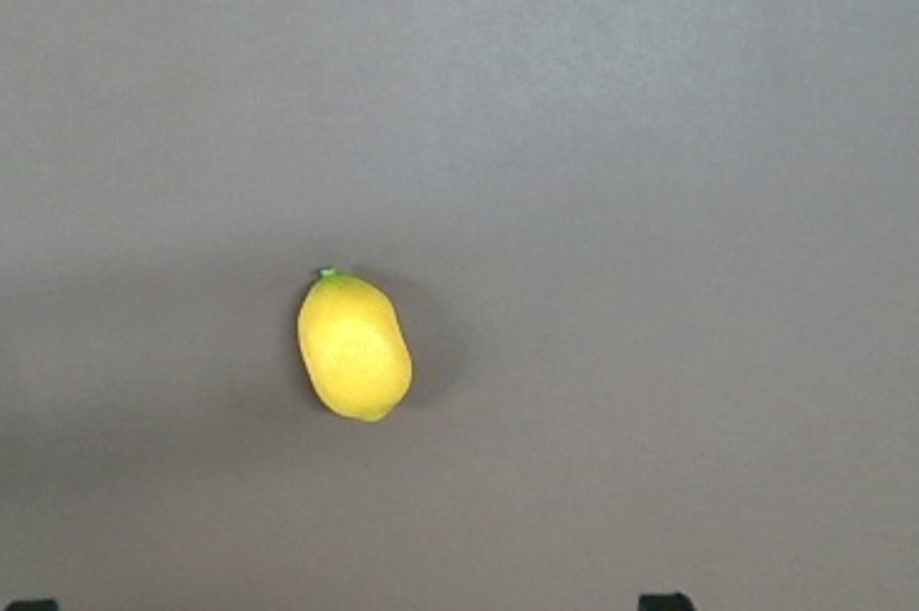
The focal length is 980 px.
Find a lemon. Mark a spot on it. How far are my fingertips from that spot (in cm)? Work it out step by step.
Where the fingertips would meet: pixel (353, 609), depth ≈ 16.4 cm
Lemon: pixel (357, 362), depth ≈ 54.5 cm
Forward = object depth − fingertip depth = 54.5 − 16.4 = 38.1 cm
Right of the fingertips ≈ -2.3 cm
Down from the fingertips ≈ 0.1 cm
Straight-line distance = √(forward² + right² + down²) = √(38.1² + (-2.3)² + 0.1²) = 38.2 cm
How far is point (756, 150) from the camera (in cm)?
59.2
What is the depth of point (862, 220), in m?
0.597
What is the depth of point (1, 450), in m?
0.612
